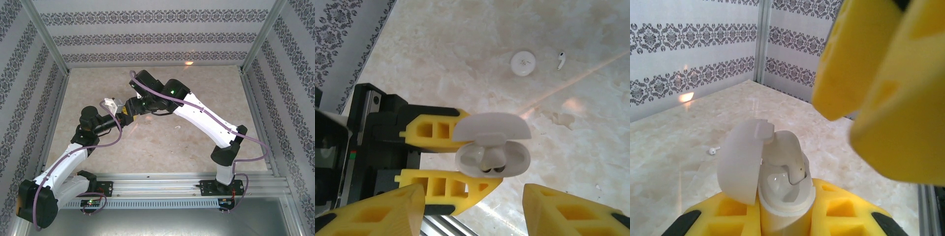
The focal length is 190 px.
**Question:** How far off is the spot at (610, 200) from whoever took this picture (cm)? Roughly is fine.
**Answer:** 32 cm

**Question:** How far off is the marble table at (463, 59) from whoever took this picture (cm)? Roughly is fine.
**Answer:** 44 cm

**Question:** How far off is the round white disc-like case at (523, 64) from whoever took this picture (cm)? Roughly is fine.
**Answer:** 38 cm

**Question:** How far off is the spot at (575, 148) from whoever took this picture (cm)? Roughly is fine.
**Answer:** 35 cm

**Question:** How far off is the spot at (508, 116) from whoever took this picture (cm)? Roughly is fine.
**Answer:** 11 cm

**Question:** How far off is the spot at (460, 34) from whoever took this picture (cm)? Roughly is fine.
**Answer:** 45 cm

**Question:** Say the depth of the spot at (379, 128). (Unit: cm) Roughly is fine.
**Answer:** 12 cm

